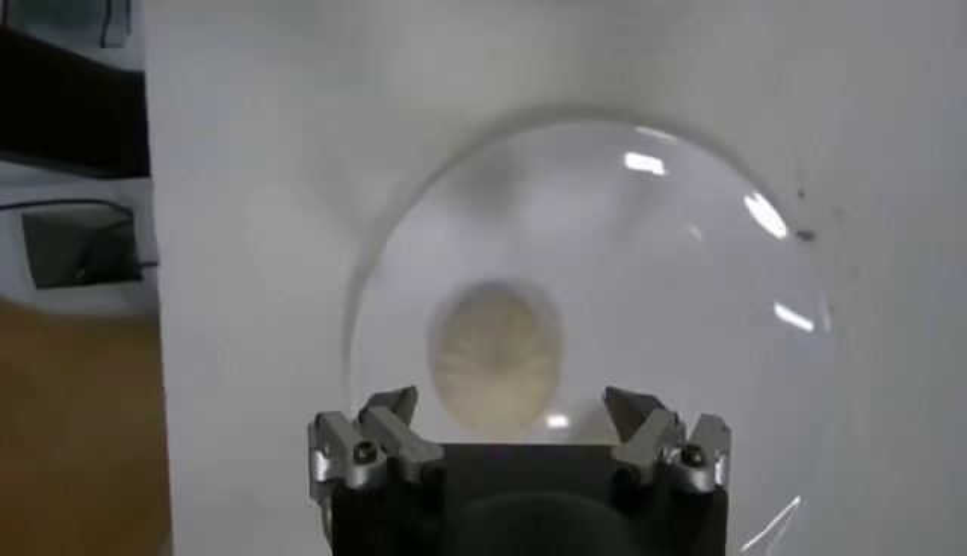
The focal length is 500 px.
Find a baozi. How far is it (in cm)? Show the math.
Location: (496, 354)
Opposite edges: (484, 433), (506, 282)
Apparent span = sqrt((506 - 484)^2 + (433 - 282)^2) = 153 px
True span: about 9.8 cm
Depth = focal length * true span / apparent span = 500 * 9.8 / 153 = 32.0 cm
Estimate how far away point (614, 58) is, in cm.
33.3
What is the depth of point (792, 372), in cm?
32.6
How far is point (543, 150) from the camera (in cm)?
30.5
